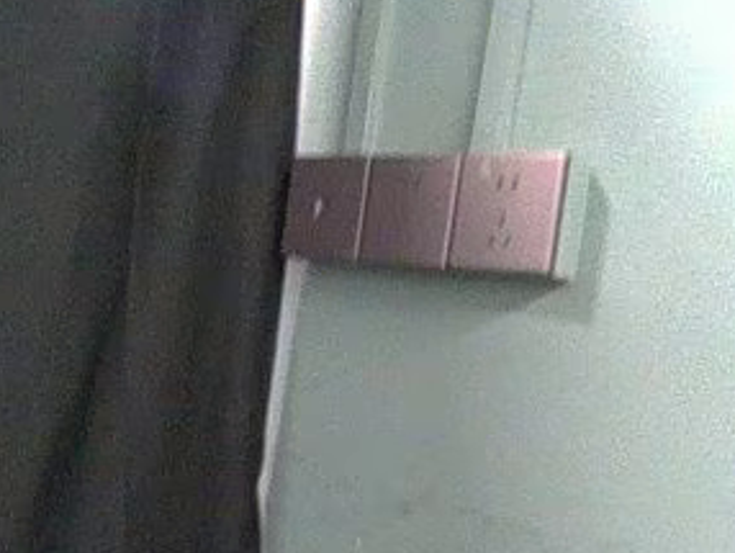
Say whether the surface at (584, 420) sits closer to the lens than the surface at (289, 549) does.
(A) No (B) Yes
Answer:
B
Please report the distance between the lens and the surface at (240, 122).
(A) 88.2 centimeters (B) 127.5 centimeters
Answer:
A
Under 44 centimeters from the camera, the surface at (109, 330)?
(A) No (B) Yes
Answer:
A
Let me know the depth of the surface at (44, 32).
(A) 79.7 centimeters (B) 151.2 centimeters (C) 42.0 centimeters
Answer:
A
I'd like to know the distance between the surface at (289, 549) and the surface at (240, 122).
(A) 61.5 centimeters (B) 162.9 centimeters (C) 100.1 centimeters (D) 37.8 centimeters
Answer:
D
What distance is the surface at (412, 276) from the camera at?
(A) 84.4 centimeters (B) 180.0 centimeters
Answer:
A
What's the camera depth reading for the surface at (263, 91)?
(A) 89.1 centimeters (B) 28.0 centimeters (C) 49.9 centimeters
Answer:
A
